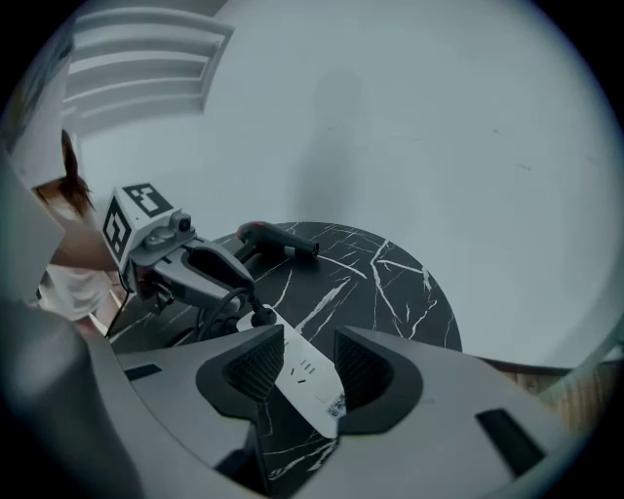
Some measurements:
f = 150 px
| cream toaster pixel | Cream toaster not found. |
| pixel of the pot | Not in this picture. |
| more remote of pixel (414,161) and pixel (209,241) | Pixel (414,161). |
